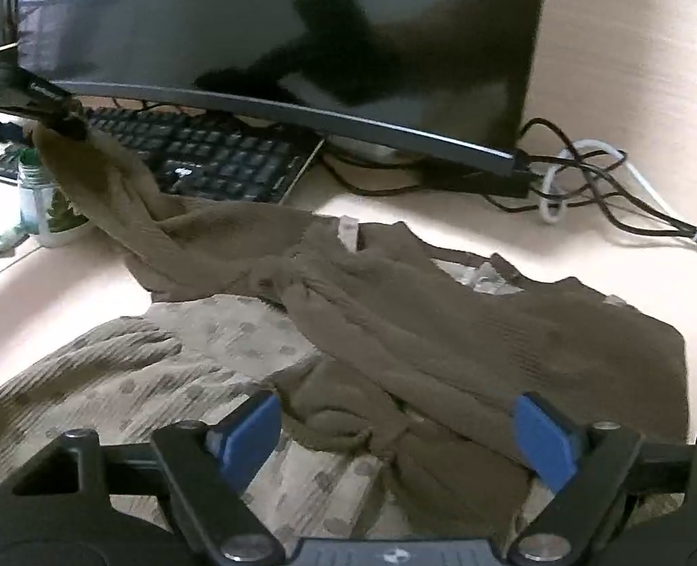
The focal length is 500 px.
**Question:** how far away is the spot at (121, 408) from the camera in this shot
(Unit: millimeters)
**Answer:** approximately 224 millimeters

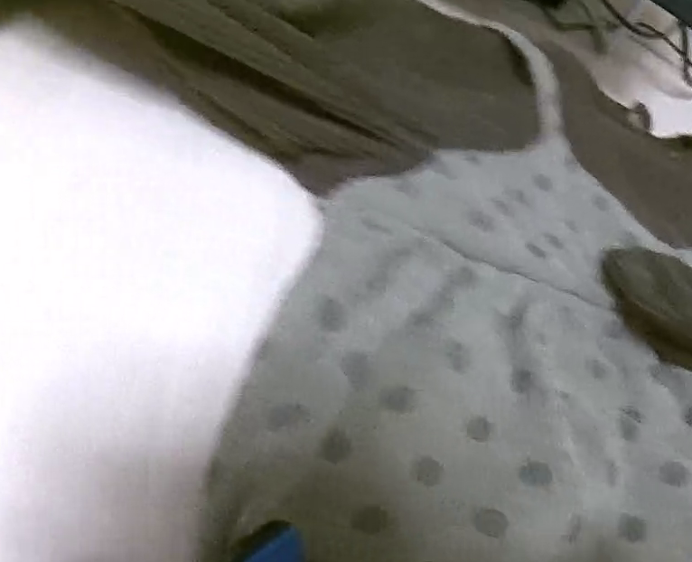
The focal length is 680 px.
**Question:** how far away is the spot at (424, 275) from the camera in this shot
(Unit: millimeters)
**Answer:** approximately 208 millimeters

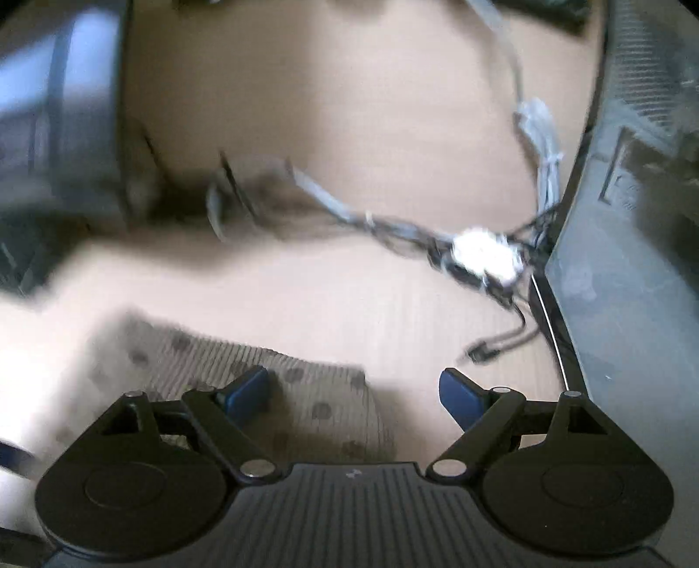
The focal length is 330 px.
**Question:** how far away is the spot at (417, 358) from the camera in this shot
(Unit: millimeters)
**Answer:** approximately 249 millimeters

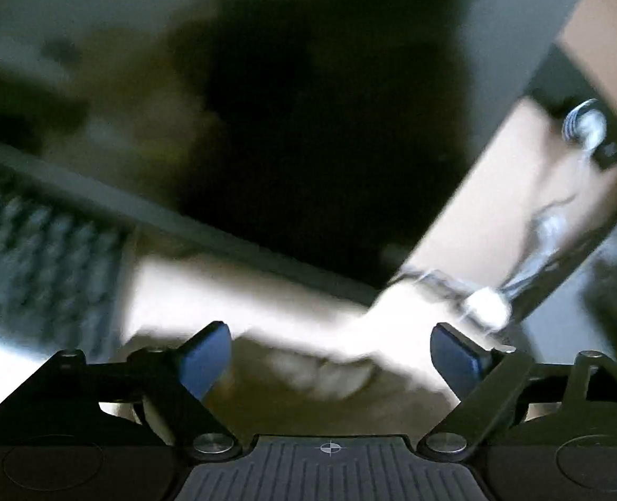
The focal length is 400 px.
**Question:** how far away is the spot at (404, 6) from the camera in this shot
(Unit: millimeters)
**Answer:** approximately 174 millimeters

